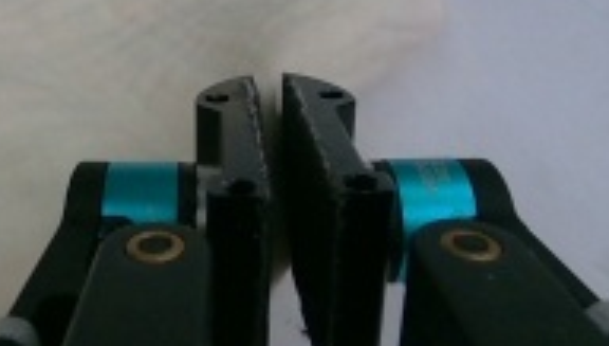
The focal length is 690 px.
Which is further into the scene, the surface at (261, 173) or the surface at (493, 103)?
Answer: the surface at (493, 103)
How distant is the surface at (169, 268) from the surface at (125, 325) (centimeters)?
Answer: 0.9 cm
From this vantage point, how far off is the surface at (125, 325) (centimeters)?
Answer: 5.9 cm
